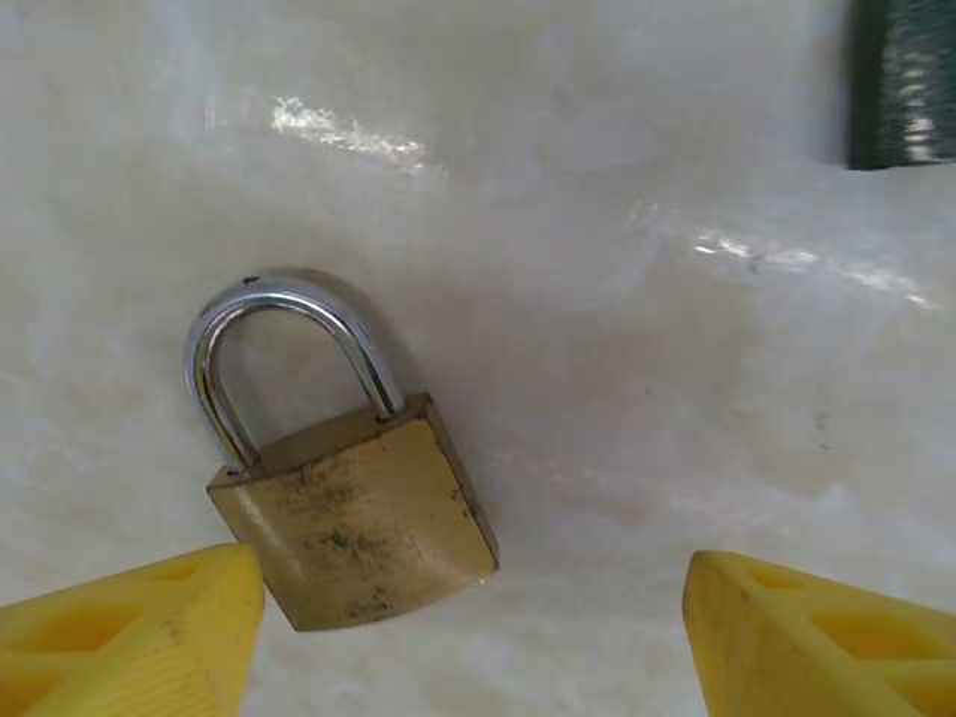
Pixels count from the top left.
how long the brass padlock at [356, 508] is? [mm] The estimated length of the brass padlock at [356, 508] is 72mm.
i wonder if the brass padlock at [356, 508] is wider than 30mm yep
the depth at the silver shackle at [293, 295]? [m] Along the camera's viewing axis, the silver shackle at [293, 295] is 0.107m out.
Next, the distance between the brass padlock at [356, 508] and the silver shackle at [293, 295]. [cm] From the brass padlock at [356, 508] to the silver shackle at [293, 295] it is 4.2cm.
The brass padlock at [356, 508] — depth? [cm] From the viewpoint of this photo, the brass padlock at [356, 508] is 11.1cm away.
